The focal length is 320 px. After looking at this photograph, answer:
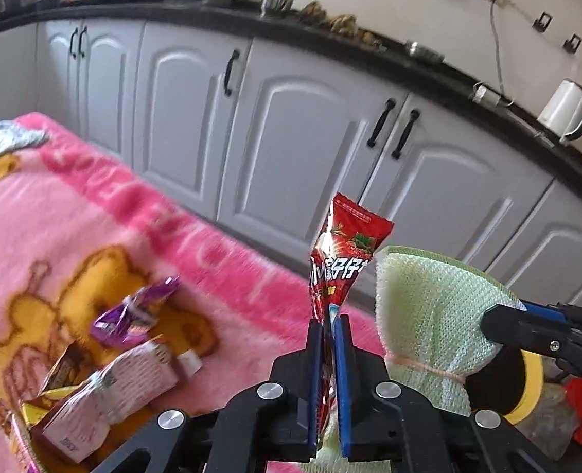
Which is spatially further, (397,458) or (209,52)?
(209,52)

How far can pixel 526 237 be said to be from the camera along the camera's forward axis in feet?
2.059

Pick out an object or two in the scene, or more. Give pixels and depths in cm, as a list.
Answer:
- white kettle [567,108]: 66.7 cm
- purple wrapper [135,319]: 21.2 cm
- red strawberry snack wrapper [348,257]: 13.2 cm
- pink packet [119,391]: 15.8 cm
- pink blanket [68,247]: 25.2 cm

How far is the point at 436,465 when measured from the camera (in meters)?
0.048

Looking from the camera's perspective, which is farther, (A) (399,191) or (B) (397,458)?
(A) (399,191)

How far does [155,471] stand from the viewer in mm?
49

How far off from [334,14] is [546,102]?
87.5 centimetres

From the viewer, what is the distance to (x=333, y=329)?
114 millimetres

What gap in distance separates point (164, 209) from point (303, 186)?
0.546 m

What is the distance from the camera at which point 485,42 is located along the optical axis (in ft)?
2.696

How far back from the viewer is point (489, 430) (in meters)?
0.054

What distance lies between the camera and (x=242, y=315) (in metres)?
0.258

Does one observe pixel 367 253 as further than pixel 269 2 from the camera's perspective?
No

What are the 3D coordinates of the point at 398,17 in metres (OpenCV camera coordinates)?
(0.364, -0.813, 0.909)

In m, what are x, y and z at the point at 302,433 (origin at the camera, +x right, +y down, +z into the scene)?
(0.002, 0.047, 0.066)

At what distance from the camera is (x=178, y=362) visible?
201mm

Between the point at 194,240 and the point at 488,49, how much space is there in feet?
3.836

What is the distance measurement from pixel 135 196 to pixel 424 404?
0.341 m
